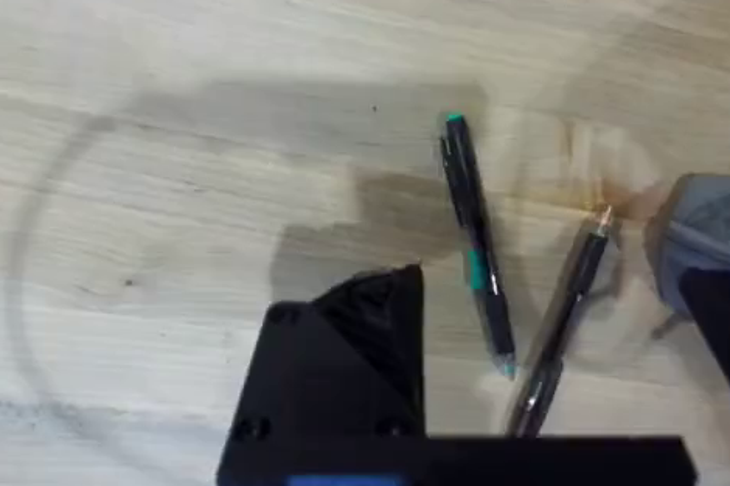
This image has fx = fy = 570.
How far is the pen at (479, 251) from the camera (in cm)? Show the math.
Real size ≈ 14.5 cm
Edges: (449, 114), (507, 377)
Apparent size = √((507 − 449)² + (377 − 114)²) = 269 px
Depth = focal length × real size ÷ apparent size = 570 × 14.5 ÷ 269 = 30.7 cm
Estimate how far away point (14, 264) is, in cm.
25.8
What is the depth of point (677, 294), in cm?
31.0
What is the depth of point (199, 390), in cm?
28.2
